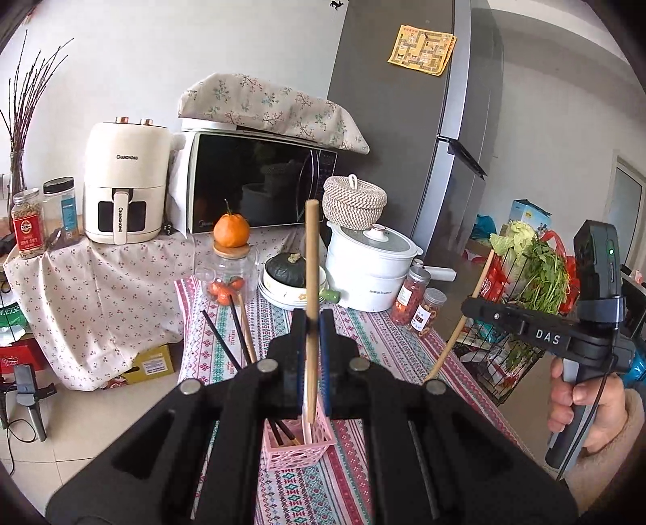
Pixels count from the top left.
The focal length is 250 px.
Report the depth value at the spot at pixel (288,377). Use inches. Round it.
3 inches
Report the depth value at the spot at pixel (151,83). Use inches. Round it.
20 inches
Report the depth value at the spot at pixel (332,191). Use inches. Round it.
23 inches
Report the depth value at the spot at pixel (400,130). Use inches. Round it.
29 inches
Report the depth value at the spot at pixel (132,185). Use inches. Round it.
17 inches
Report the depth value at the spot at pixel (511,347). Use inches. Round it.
18 inches
